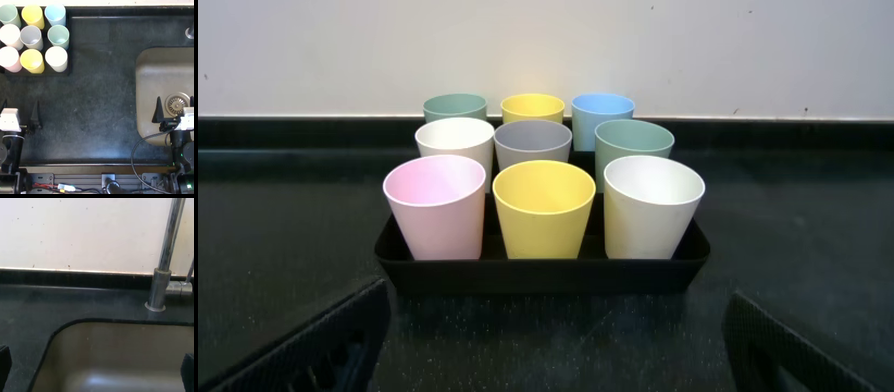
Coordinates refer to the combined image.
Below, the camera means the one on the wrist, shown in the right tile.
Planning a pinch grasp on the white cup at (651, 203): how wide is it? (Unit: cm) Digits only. 6.6
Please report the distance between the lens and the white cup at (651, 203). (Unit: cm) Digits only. 24.3
